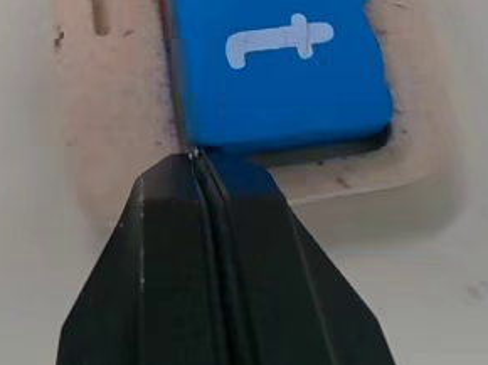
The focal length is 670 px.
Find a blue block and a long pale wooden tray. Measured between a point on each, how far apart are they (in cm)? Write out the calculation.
Blue block: at (281, 68), depth: about 10.0 cm
Long pale wooden tray: at (122, 128), depth: about 10.6 cm
Gap across the image: about 2.6 cm
Depth gap = 10.6 - 10.0 = 0.6 cm
Straight-line distance = sqrt(gap across the image^2 + depth gap^2) = sqrt(2.6^2 + 0.6^2) = 2.7 cm
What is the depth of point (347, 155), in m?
0.10
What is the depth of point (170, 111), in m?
0.11
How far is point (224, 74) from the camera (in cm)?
10.1
